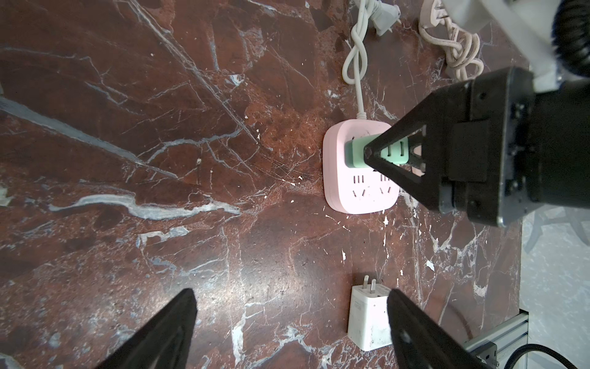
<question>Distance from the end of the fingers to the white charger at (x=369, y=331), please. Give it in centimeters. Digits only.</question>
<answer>20</answer>
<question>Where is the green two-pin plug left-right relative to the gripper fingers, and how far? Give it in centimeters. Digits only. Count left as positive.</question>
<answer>-10</answer>
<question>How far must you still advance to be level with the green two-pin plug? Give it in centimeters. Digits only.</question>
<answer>12</answer>
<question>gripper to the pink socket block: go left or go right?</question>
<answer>right</answer>
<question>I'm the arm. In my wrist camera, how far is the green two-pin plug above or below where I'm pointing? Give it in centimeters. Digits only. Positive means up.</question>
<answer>+3</answer>
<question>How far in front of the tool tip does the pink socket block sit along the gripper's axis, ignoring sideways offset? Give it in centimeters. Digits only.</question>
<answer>14</answer>
